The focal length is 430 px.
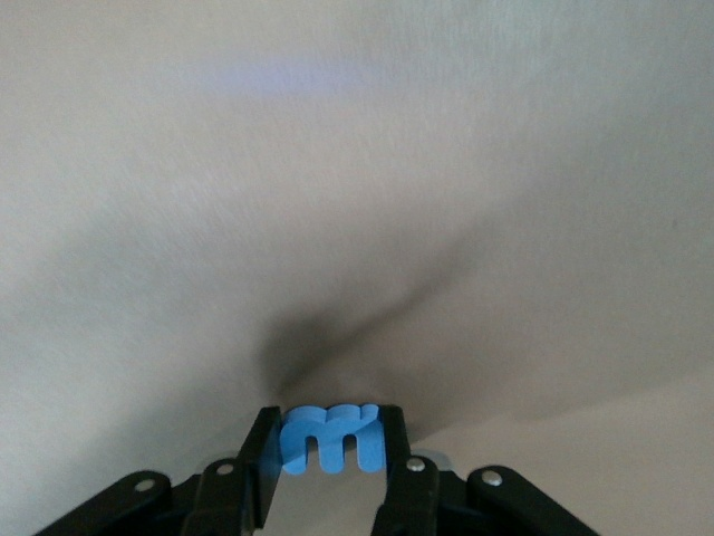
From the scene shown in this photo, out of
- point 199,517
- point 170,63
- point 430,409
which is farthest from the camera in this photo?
point 430,409

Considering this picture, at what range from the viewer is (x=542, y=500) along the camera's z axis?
0.099 metres

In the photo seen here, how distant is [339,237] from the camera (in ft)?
0.458

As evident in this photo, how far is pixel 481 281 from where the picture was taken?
142mm

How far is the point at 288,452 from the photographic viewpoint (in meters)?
0.155

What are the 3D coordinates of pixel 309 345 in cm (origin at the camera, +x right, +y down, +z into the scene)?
(-1.8, 2.7, 15.2)

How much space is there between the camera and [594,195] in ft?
0.433

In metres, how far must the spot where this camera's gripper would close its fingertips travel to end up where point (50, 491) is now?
0.122

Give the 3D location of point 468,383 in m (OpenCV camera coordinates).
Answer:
(0.039, 0.041, 0.153)

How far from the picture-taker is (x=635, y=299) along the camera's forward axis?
14.2cm

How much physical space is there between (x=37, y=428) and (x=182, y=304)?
84 mm

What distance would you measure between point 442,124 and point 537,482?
5.45 inches

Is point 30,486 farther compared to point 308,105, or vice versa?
point 30,486

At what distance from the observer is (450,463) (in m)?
0.164

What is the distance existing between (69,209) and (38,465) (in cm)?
11.0

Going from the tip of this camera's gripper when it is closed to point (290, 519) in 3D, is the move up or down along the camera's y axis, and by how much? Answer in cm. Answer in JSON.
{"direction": "down", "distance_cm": 4.4}

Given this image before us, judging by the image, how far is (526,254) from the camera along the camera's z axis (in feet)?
0.455

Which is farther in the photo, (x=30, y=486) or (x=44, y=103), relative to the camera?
(x=30, y=486)

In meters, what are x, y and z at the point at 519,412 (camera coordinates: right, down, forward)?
(0.058, 0.052, 0.156)

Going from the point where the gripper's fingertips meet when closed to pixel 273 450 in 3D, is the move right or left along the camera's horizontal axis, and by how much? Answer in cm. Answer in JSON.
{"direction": "left", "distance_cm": 1.8}

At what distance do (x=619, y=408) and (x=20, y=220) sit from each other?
21.7 cm

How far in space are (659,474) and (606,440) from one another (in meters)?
0.027

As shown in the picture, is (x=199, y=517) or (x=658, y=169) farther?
(x=658, y=169)

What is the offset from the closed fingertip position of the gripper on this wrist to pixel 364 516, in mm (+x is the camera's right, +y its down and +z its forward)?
(13, 41, 11)

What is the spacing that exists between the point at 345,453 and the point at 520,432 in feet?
0.217

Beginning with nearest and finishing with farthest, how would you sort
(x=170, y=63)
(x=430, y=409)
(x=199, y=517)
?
(x=199, y=517)
(x=170, y=63)
(x=430, y=409)

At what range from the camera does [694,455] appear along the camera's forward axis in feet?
0.523
